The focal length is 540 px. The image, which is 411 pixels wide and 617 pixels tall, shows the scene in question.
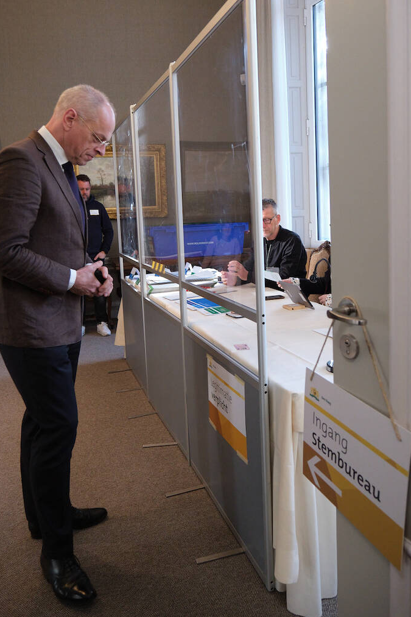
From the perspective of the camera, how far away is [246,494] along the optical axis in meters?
2.06

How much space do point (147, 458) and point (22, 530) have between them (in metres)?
0.82

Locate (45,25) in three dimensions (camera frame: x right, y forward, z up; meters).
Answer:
(-2.00, 6.81, 3.54)

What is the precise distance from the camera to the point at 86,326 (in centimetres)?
684

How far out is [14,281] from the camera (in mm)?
1789

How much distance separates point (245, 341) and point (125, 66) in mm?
6027

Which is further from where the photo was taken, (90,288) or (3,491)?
(3,491)

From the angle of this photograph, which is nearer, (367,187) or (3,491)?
(367,187)

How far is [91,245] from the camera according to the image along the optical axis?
645 centimetres

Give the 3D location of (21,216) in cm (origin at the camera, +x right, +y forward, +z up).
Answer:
(-57, 167, 28)

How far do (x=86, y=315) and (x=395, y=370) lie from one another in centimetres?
647

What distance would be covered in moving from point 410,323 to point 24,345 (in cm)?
128

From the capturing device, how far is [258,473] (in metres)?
1.91

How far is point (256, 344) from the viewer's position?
218 centimetres

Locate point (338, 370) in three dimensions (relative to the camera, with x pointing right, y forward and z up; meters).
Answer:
(0.29, 1.17, -0.13)

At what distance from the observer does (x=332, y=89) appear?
43.1 inches

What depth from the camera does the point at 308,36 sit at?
5.87 metres

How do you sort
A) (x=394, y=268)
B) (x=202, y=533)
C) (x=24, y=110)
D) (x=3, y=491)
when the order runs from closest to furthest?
(x=394, y=268) → (x=202, y=533) → (x=3, y=491) → (x=24, y=110)

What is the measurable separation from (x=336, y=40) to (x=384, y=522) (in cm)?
93

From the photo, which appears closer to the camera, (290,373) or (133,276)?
(290,373)

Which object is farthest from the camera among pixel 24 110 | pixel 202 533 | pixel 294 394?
pixel 24 110

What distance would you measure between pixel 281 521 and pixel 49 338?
0.96 metres

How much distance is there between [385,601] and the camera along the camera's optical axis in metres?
1.08
